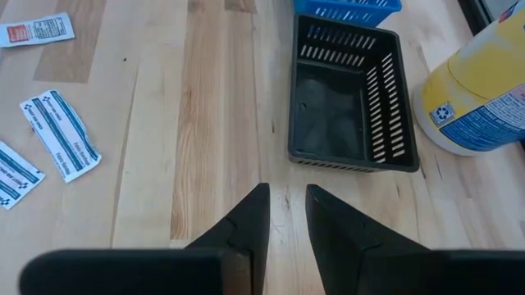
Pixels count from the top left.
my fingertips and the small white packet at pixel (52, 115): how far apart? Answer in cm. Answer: 24.0
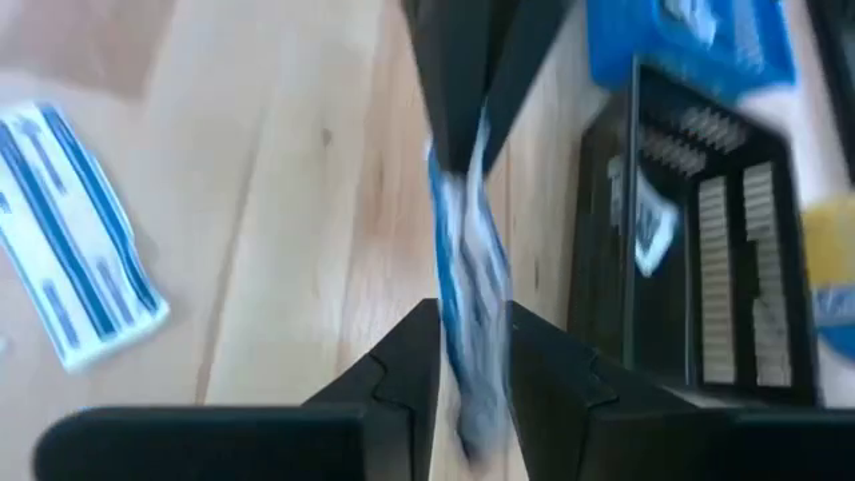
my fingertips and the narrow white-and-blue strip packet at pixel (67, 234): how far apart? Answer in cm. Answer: 13.9
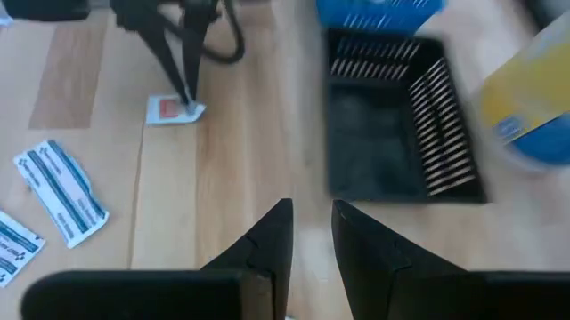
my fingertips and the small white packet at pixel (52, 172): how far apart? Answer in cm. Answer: 22.0
